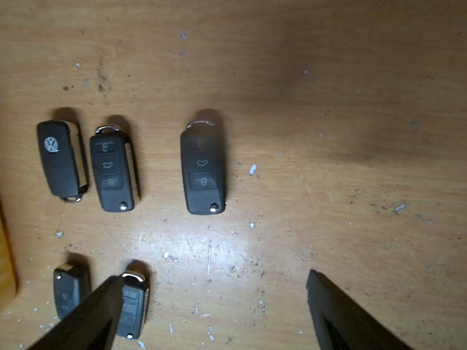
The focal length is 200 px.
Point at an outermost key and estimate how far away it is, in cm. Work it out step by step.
Position in the image: (203, 169)
Edges: (181, 168), (224, 165)
Span in the image = √((224 - 181)² + (168 - 165)²) = 43 px
Physical span ≈ 3.2 cm
Depth = focal length · physical span / span in the image = 200 · 3.2 / 43 = 14.9 cm
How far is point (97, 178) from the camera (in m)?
0.16
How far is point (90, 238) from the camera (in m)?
0.20
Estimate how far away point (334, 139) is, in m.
0.14
